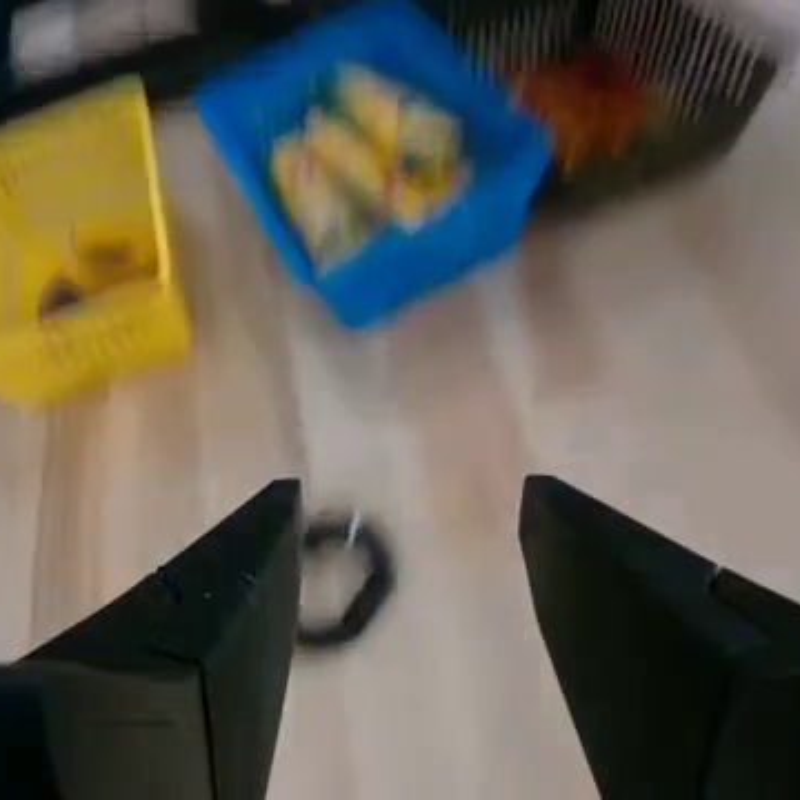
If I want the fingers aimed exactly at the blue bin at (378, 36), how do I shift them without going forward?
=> Left: 0.002 m, up: 0.097 m
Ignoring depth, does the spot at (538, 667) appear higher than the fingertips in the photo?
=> No
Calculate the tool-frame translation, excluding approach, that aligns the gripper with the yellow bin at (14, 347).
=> Left: 0.156 m, down: 0.032 m
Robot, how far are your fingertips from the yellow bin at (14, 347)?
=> About 0.250 m
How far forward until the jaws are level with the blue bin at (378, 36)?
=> About 0.306 m
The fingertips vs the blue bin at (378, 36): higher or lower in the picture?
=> Lower
